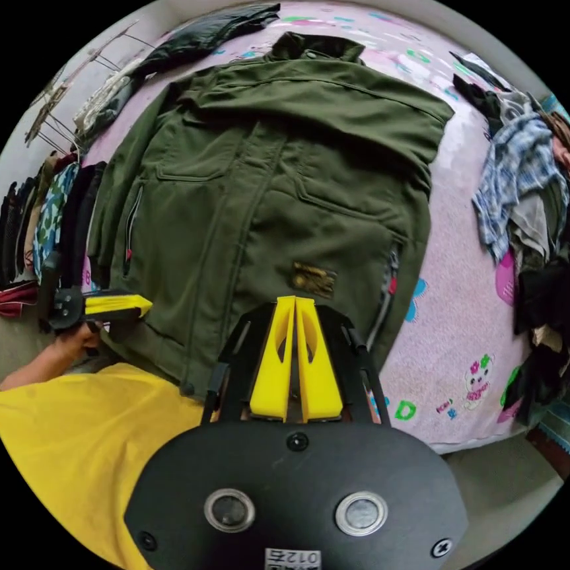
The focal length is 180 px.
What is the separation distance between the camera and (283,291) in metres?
0.22

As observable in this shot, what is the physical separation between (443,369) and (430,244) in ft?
0.67

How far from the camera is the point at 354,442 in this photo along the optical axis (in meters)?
0.04

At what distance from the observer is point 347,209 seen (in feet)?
0.69

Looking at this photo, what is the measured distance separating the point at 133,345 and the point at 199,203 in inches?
10.11

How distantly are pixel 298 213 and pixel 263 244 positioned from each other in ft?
0.18

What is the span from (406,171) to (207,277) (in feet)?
0.96

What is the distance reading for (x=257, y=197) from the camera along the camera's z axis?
0.680 feet

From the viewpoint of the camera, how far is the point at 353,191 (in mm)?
206

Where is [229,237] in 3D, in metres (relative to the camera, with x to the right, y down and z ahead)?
(-0.065, -0.056, 0.209)

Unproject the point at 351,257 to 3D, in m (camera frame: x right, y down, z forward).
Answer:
(0.076, -0.032, 0.204)

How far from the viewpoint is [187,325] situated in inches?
8.86

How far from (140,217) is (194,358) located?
240 millimetres

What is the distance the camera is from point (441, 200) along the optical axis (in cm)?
20.5

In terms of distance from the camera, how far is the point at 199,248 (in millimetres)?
227

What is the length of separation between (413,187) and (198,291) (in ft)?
1.01

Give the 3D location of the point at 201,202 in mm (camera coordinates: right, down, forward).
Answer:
(-115, -114, 229)

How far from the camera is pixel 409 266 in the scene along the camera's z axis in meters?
0.19
